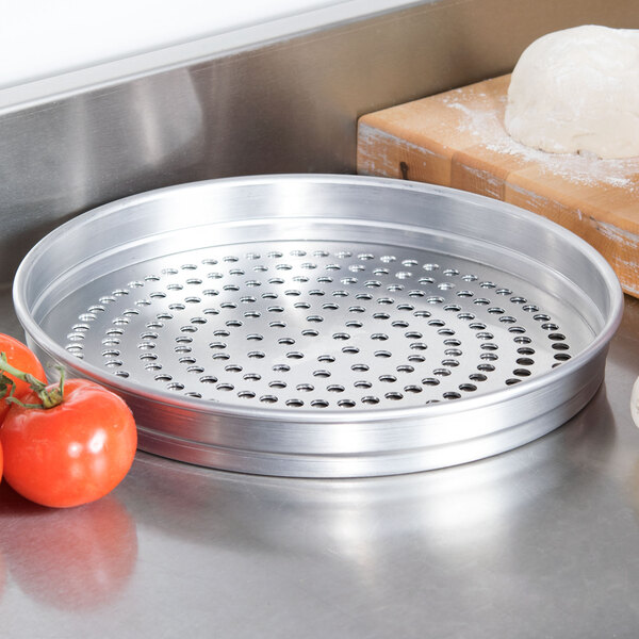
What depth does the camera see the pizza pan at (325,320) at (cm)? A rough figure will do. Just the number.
99
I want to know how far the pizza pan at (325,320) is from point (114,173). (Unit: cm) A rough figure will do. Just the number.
18
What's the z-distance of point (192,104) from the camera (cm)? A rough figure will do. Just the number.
108
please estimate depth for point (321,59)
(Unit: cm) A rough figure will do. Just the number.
113
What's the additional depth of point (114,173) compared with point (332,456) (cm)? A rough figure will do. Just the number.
23
